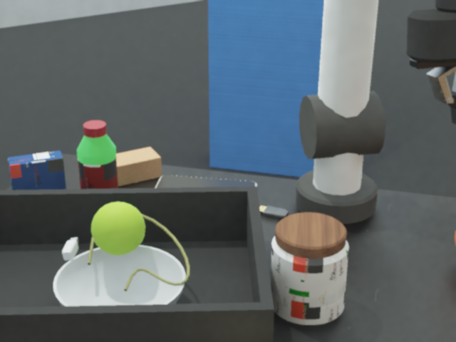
Query: Work out how far the point at (194, 296) is from the camera's viewpoint. (Unit: cm)
Result: about 94.6 cm
Query: hey which is further back, the plug at (273, 212) or the jar at (309, 268)
Result: the plug
Query: Report the depth value at the point at (39, 58). (Unit: cm)
Result: about 357.6 cm
Query: How far do you reckon the point at (127, 315) is from the jar at (309, 268), in cm?
Result: about 19.7 cm
